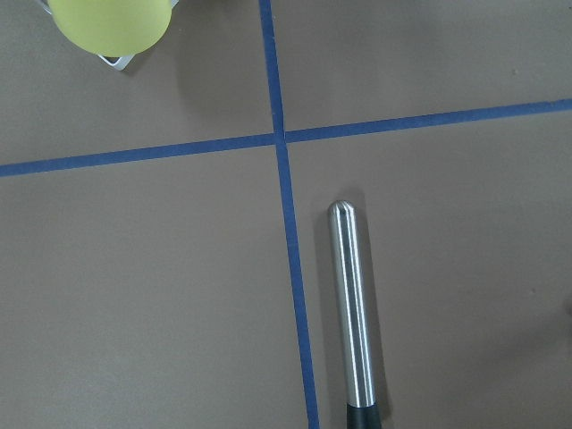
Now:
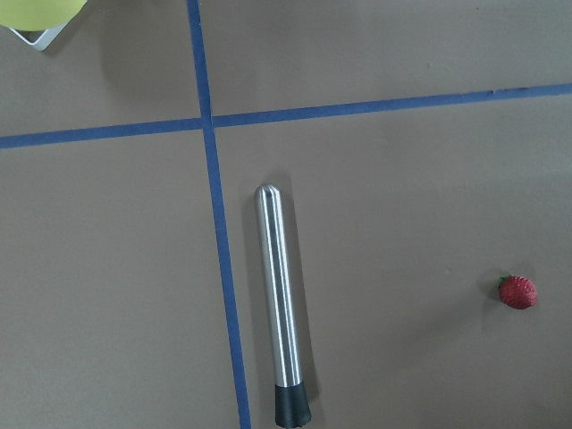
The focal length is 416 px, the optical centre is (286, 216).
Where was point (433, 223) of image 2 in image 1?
[517, 241]
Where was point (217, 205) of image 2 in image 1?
[289, 221]
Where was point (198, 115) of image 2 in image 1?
[271, 131]
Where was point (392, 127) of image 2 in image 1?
[473, 139]
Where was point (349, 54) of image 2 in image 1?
[428, 63]
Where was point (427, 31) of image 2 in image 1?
[513, 35]
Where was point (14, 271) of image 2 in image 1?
[96, 284]
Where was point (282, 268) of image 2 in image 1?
[356, 286]
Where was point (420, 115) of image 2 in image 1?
[504, 126]
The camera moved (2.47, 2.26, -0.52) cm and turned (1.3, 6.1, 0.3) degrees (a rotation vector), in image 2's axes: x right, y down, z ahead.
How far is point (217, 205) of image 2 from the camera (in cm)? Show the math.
Same point in image 1: (289, 221)
Lens distortion: small
With the camera's turn undone = (289, 221) rotated by (-1.3, -6.1, -0.3) degrees = (245, 231)
Disparity in x = 245 - 217 = 28 px
Pixels from centre = 245 - 286 = -41 px
Depth = (focal length * move right - pixels from centre * move ahead) / disparity = (416 * 2.47 - (-41) * (-0.52)) / 28 = (1027.52 - 21.32) / 28 = 1006.2 / 28 = 35.9 cm
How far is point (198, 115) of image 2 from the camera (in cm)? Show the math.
Same point in image 1: (271, 131)
Lens distortion: small
With the camera's turn undone = (271, 131) rotated by (-1.3, -6.1, -0.3) degrees = (226, 140)
Disparity in x = 226 - 198 = 28 px
Pixels from centre = 226 - 286 = -60 px
Depth = (focal length * move right - pixels from centre * move ahead) / disparity = (416 * 2.47 - (-60) * (-0.52)) / 28 = (1027.52 - 31.2) / 28 = 996.32 / 28 = 35.6 cm
